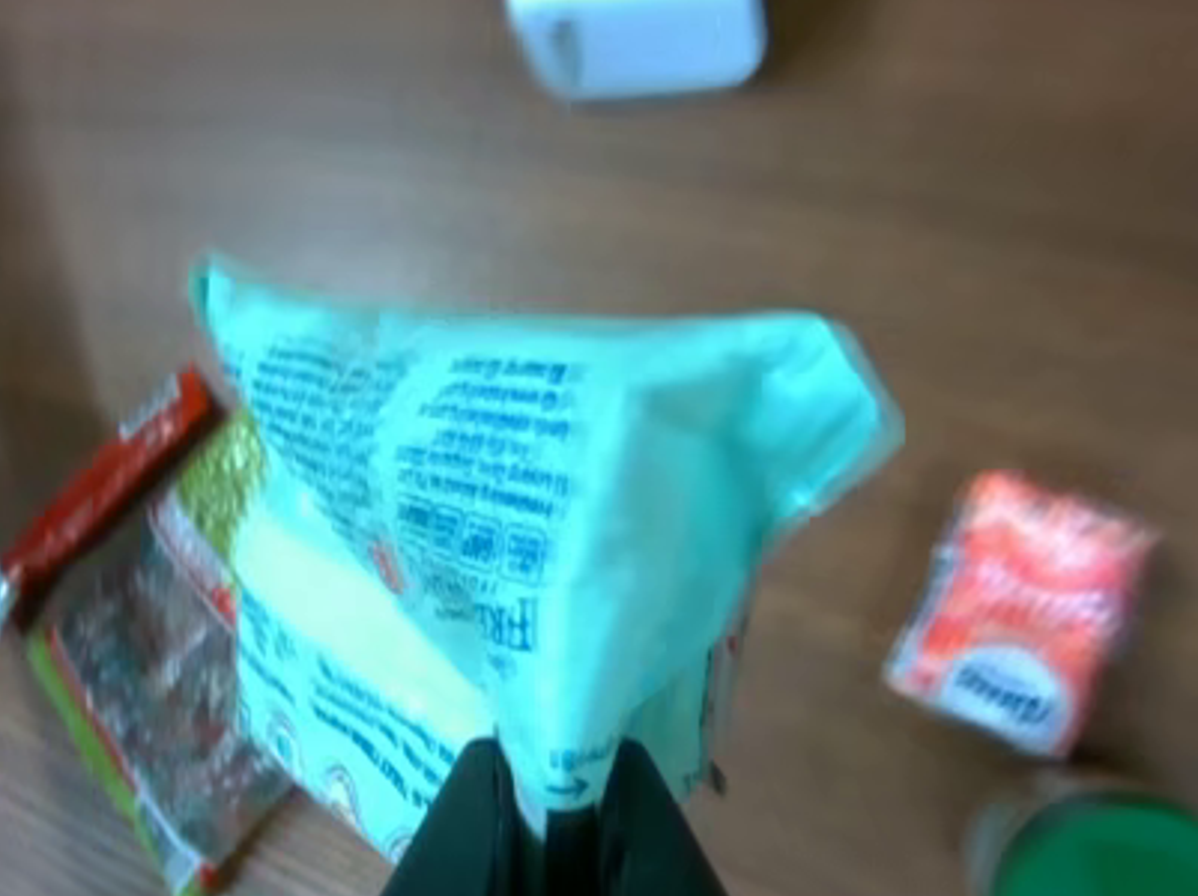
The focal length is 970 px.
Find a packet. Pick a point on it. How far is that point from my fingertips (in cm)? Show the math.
Where the fingertips would meet: pixel (559, 786), depth ≈ 9.5 cm
Packet: pixel (1005, 643), depth ≈ 28.1 cm
Ahead = object depth - fingertip depth = 28.1 - 9.5 = 18.6 cm
Right of the fingertips ≈ 13.0 cm
Down from the fingertips ≈ 2.7 cm
Total distance = √(ahead² + right² + down²) = √(18.6² + 13.0² + 2.7²) = 22.9 cm
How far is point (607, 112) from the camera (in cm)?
39.2
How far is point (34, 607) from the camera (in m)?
0.440
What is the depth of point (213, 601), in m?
0.384
